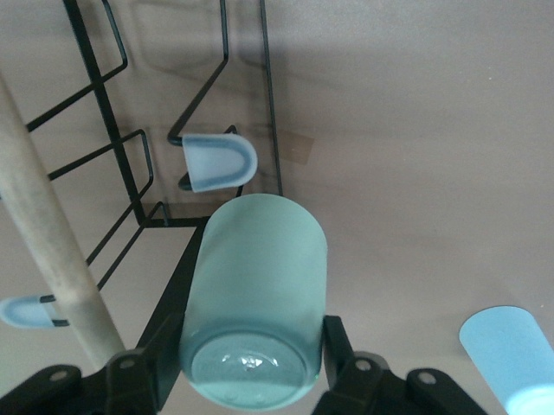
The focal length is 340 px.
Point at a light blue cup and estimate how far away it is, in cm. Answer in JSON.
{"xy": [251, 346], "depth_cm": 12.2}
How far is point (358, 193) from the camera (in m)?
0.288
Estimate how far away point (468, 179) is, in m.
0.275
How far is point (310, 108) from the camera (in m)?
0.254
